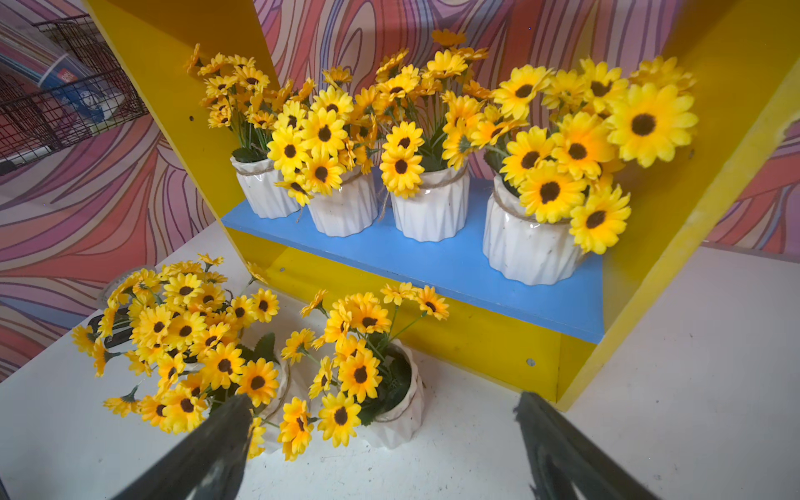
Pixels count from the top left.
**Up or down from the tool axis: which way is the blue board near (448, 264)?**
down

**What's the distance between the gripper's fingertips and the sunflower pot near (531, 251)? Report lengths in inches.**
~8.0 inches

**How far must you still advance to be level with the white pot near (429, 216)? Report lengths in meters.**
~0.229 meters

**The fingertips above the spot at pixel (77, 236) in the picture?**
no

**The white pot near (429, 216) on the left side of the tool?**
no

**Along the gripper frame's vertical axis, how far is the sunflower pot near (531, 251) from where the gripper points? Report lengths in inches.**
0.9 inches down

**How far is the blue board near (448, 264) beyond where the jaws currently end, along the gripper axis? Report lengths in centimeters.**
~20.8 centimeters

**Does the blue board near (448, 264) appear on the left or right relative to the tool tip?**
right

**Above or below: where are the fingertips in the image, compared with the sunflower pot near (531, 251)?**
below

